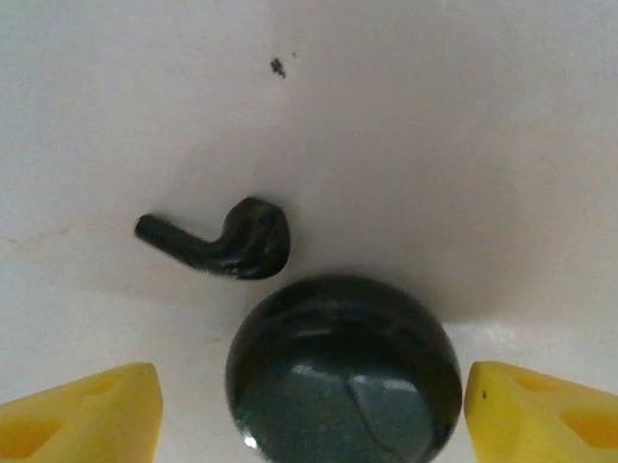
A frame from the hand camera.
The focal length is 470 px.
[INFO] measured distance the small round black charging case at 341,386 to point 91,214: 64 mm.
[INFO] the small round black charging case at 341,386 range from camera: 87 mm.
[INFO] Distance (point 210,371, point 444,287): 60 mm.
[INFO] camera proximity point 88,364 vs point 107,395: Point 107,395.
[INFO] point 267,143 to point 107,395 straight line: 53 mm.
[INFO] depth of point 91,214: 102 mm.
